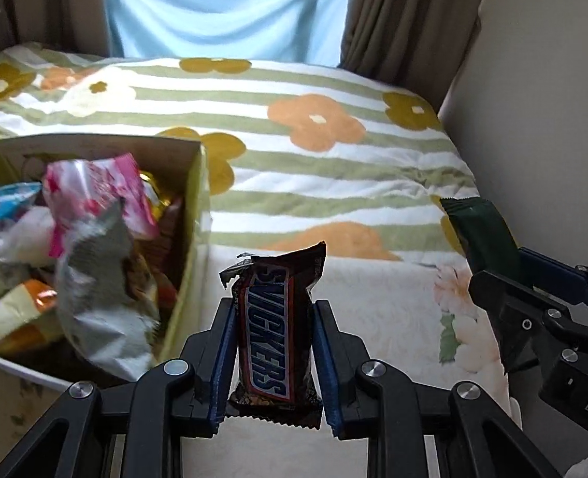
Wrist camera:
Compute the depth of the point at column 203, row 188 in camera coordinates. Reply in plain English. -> Around 29.0cm.
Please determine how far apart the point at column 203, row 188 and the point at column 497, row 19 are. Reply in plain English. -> Roughly 123.9cm in a straight line.
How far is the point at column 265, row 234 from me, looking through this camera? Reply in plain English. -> Maybe 60.4cm.
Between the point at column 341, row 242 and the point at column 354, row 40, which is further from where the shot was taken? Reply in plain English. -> The point at column 354, row 40.
